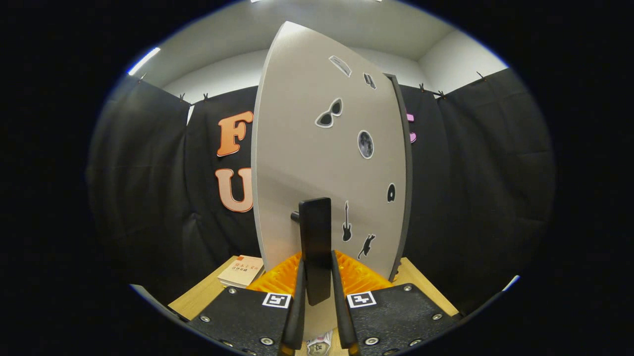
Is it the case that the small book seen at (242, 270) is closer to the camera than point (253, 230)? yes
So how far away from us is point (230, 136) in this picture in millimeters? around 875 millimetres
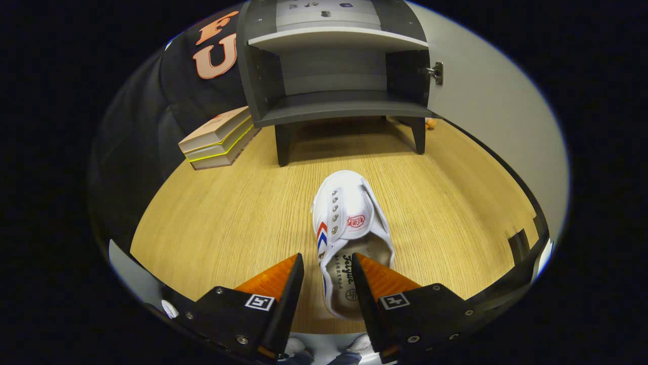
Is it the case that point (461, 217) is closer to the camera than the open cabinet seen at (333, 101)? yes
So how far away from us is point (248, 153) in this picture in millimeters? around 402 millimetres
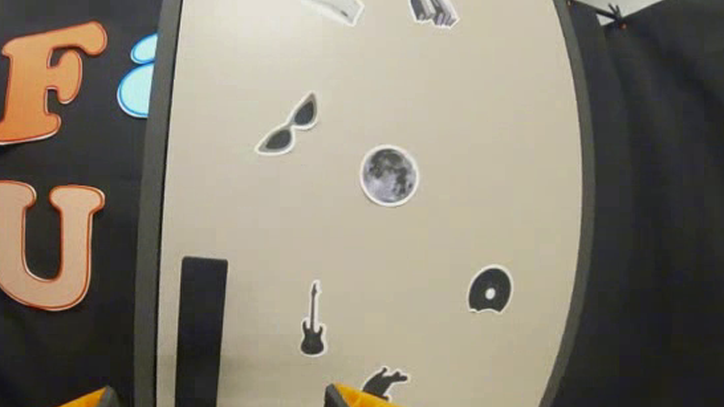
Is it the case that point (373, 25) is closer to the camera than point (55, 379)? yes
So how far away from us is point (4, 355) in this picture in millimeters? around 639 millimetres
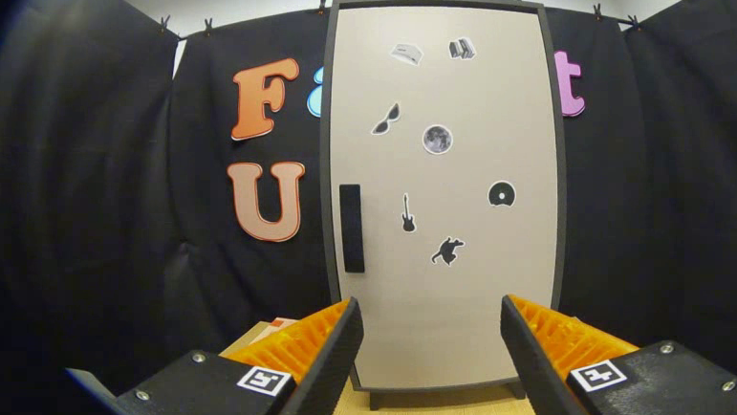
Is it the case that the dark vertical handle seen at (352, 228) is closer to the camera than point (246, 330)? yes
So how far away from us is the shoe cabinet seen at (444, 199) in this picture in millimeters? around 448 millimetres
